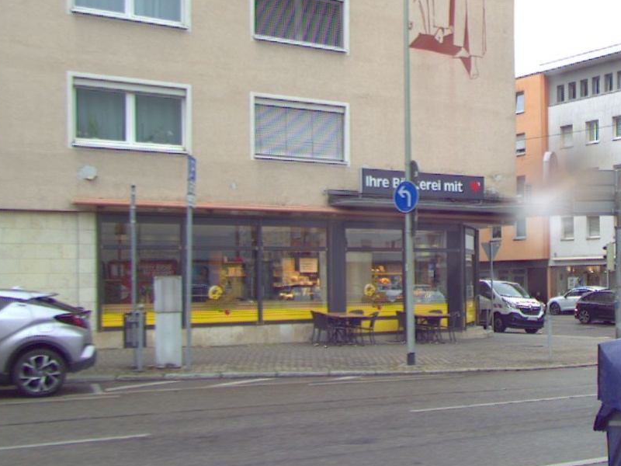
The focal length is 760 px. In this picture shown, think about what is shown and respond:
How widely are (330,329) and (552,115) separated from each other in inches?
1403

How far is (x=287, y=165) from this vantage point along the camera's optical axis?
762 inches

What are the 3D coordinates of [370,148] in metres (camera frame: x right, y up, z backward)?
(1.64, 2.14, -20.24)

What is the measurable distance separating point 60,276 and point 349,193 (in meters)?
6.77

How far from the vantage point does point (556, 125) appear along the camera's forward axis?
49926 millimetres

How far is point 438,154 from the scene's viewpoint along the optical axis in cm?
2104

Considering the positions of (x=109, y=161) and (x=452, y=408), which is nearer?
(x=452, y=408)

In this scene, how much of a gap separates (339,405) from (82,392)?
13.5 ft

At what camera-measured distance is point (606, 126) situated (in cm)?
4655

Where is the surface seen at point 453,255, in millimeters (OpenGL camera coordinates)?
(4051, -596, -21172)

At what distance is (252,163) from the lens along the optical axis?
747 inches

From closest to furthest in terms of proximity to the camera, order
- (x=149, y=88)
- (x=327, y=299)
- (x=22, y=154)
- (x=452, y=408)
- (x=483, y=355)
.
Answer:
(x=452, y=408), (x=483, y=355), (x=22, y=154), (x=149, y=88), (x=327, y=299)

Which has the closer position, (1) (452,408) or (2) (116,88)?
(1) (452,408)

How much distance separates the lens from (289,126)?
19540mm

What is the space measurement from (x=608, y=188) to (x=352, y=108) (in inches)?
358

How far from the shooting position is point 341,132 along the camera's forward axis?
65.6 feet

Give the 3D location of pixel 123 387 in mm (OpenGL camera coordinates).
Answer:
(-2813, -2274, -12140)

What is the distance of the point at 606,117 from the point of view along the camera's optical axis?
46564 mm

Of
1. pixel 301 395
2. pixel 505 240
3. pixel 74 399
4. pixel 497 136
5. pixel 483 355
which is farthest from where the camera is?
pixel 505 240

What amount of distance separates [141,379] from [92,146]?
651 cm

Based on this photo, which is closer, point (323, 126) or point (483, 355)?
point (483, 355)

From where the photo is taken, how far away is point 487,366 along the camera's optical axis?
46.6 feet

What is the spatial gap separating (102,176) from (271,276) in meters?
7.10
